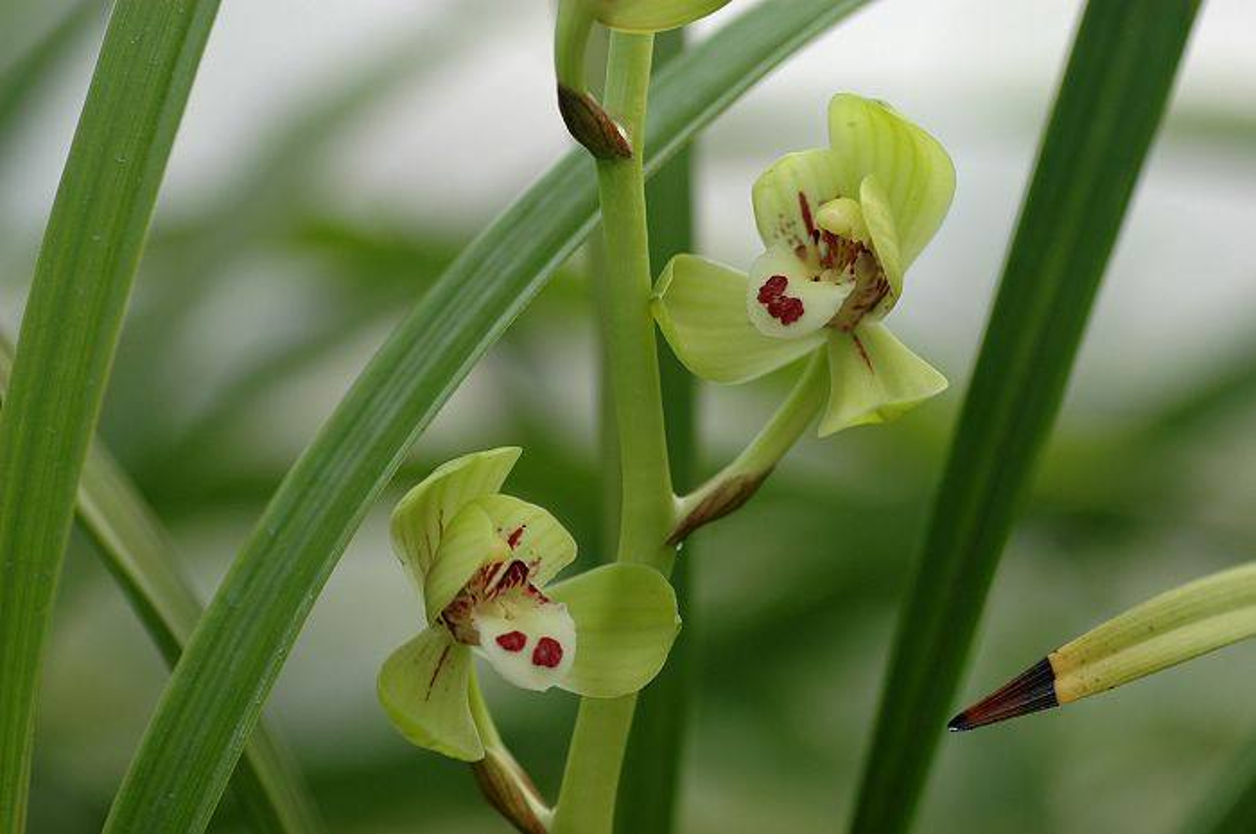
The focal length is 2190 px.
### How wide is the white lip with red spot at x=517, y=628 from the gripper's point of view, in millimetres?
I'd estimate 10 mm.

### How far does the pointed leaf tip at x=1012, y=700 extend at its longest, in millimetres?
Maybe 13 mm.

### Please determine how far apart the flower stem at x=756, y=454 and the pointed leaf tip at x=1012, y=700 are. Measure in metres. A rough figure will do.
Around 0.04 m, point to point.

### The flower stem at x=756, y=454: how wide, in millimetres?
Something like 4 mm.

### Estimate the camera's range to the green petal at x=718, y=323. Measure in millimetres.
252 mm, roughly.

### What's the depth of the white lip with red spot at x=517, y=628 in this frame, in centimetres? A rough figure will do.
Close to 24 cm.

